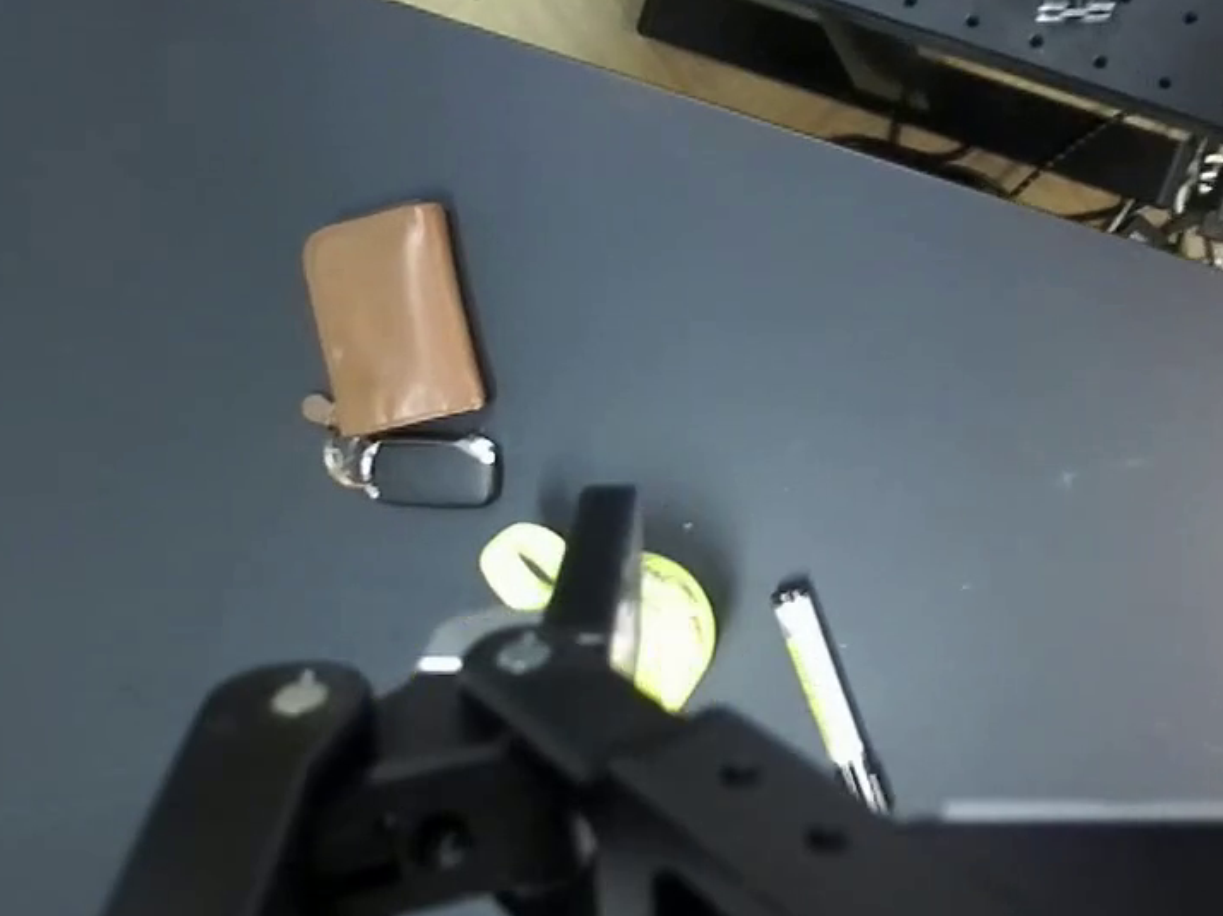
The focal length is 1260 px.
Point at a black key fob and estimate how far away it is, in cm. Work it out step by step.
Pixel: (420, 471)
Opposite edges: (331, 473), (499, 471)
Span in the image = √((499 − 331)² + (473 − 471)²) = 168 px
Real span ≈ 9.4 cm
Depth = focal length × real span / span in the image = 1260 × 9.4 / 168 = 70.5 cm
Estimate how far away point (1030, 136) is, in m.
1.31
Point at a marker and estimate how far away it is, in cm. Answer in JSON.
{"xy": [800, 620], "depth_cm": 62.8}
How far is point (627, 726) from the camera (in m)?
0.10
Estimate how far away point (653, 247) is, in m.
0.64
